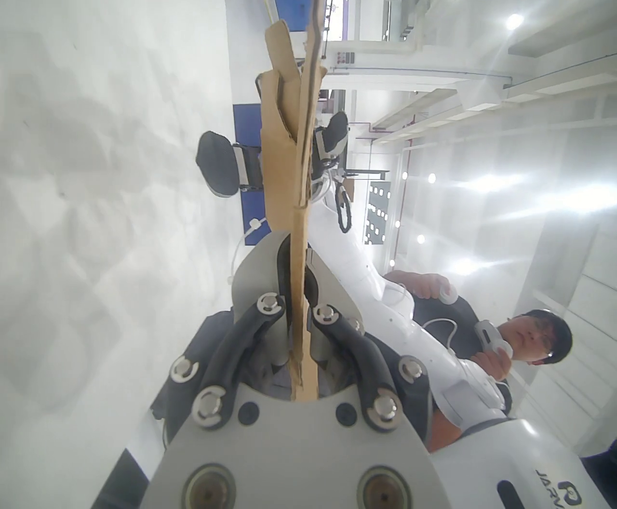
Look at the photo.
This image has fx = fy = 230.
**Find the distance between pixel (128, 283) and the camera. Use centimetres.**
It's roughly 22 cm from the lens.

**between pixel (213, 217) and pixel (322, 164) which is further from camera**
It would be pixel (213, 217).

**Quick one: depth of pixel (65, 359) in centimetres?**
Estimated at 15 cm.

